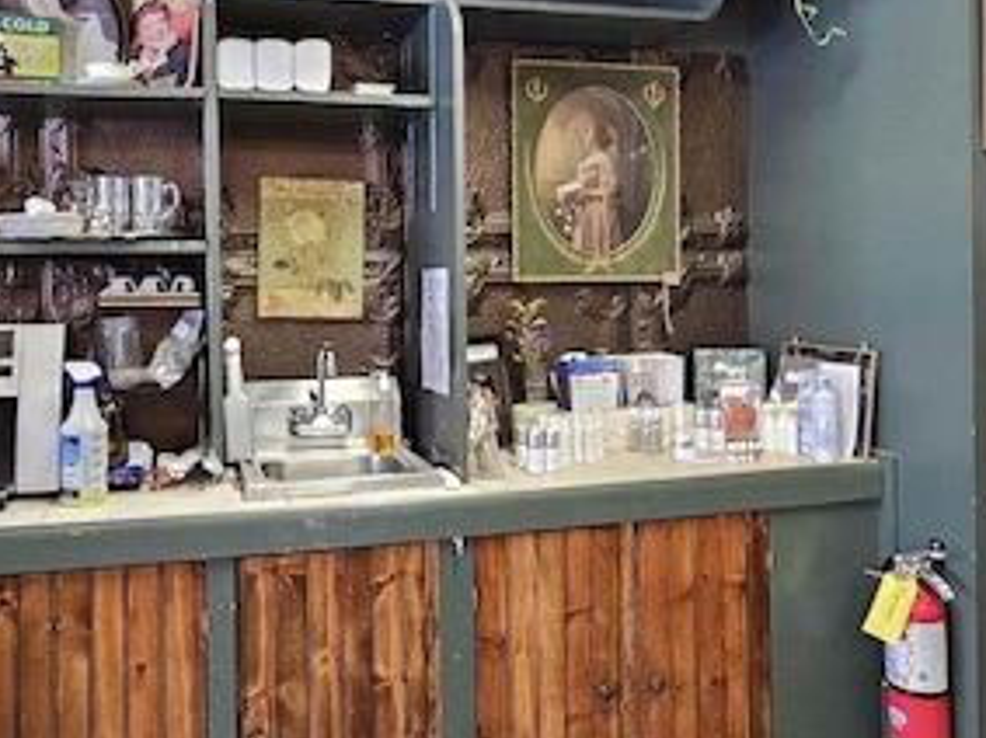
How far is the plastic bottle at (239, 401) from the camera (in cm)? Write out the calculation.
Edge pixels: (235, 336), (239, 465)
Actual size ≈ 32.0 cm
Size in the image = √((239 - 235)² + (465 - 336)²) = 129 px
Focal length ≈ 1010 px
Distance from the camera = focal length × actual size / size in the image = 1010 × 32.0 / 129 = 250.5 cm
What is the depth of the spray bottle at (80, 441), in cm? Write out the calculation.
Edge pixels: (84, 360), (83, 503)
Actual size ≈ 30.8 cm
Size in the image = √((84 - 83)² + (503 - 360)²) = 143 px
Distance from the camera = focal length × actual size / size in the image = 1010 × 30.8 / 143 = 217.5 cm
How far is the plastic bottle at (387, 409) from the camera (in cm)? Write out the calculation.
Edge pixels: (389, 370), (381, 459)
Actual size ≈ 24.1 cm
Size in the image = √((389 - 381)² + (459 - 370)²) = 89 px
Distance from the camera = focal length × actual size / size in the image = 1010 × 24.1 / 89 = 273.5 cm
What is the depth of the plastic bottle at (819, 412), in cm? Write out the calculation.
Edge pixels: (819, 373), (820, 462)
Actual size ≈ 22.4 cm
Size in the image = √((820 - 819)² + (462 - 373)²) = 89 px
Distance from the camera = focal length × actual size / size in the image = 1010 × 22.4 / 89 = 254.2 cm
